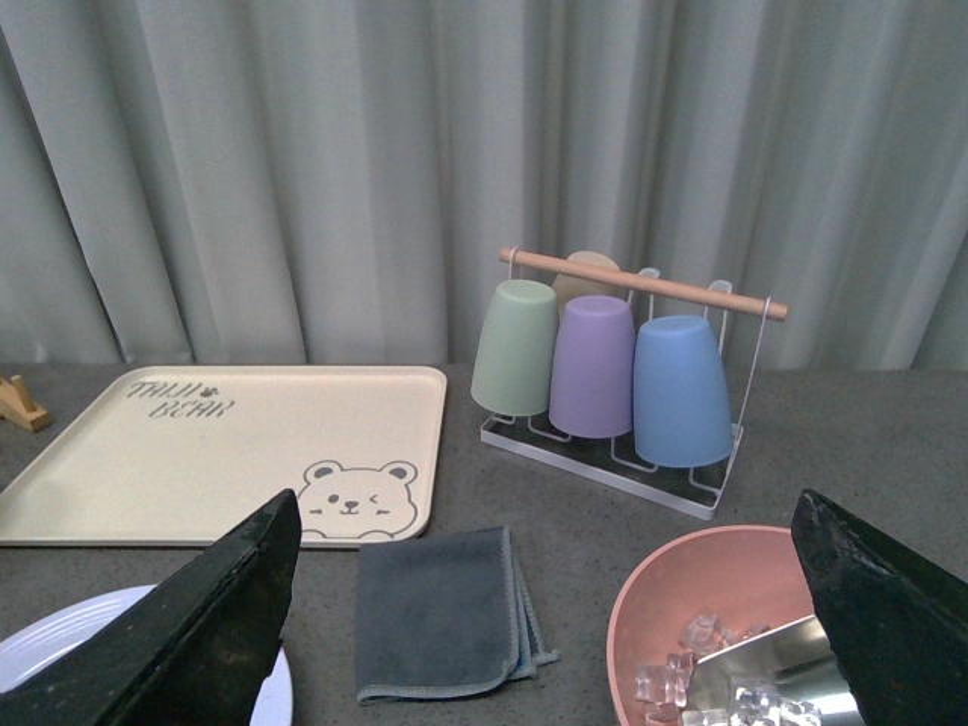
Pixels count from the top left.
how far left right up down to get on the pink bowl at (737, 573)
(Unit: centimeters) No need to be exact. Right: 15 cm; down: 23 cm.
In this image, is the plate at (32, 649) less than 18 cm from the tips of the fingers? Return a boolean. False
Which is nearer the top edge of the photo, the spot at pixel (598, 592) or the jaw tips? The jaw tips.
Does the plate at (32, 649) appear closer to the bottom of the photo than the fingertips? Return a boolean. True.
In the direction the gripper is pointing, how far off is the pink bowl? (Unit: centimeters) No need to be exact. Around 19 cm.
